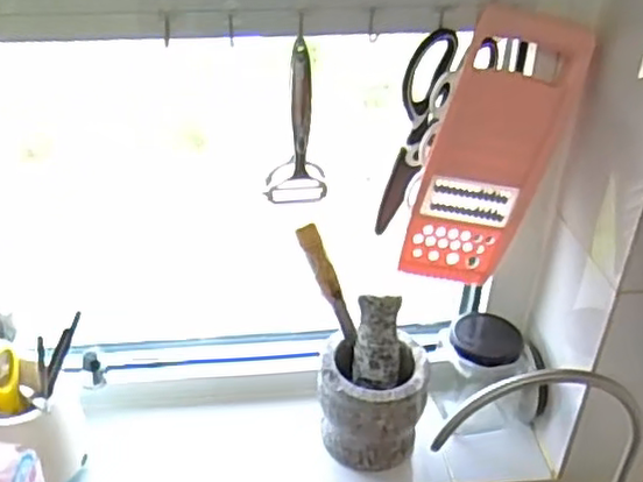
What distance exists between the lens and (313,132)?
894 mm

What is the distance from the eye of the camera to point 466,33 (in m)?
0.615

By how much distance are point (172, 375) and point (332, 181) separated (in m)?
0.296

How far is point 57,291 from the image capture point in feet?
3.073

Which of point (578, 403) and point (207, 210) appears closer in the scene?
point (578, 403)

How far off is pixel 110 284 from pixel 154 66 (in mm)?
297

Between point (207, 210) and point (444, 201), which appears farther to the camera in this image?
point (207, 210)

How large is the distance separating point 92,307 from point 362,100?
1.423 feet

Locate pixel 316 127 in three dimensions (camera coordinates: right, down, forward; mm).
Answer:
(-6, -136, 894)

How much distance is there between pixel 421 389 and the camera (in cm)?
69.8

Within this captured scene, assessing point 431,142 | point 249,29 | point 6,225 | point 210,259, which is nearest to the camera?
point 249,29

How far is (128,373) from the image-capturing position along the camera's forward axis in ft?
2.600

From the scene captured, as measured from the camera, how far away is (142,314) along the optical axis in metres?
0.986

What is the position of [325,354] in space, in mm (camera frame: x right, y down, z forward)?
(4, 109, 723)

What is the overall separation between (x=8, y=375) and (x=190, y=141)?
0.438 metres

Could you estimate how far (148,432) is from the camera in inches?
31.04

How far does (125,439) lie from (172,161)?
0.401 metres

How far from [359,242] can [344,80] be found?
19.6cm

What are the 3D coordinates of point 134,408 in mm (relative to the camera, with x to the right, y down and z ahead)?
(-200, 179, 797)

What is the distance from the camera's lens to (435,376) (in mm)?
739

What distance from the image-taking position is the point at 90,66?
983mm

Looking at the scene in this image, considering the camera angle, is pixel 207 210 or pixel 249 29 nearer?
pixel 249 29

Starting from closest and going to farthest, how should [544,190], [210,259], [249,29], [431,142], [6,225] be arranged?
[249,29]
[431,142]
[544,190]
[6,225]
[210,259]
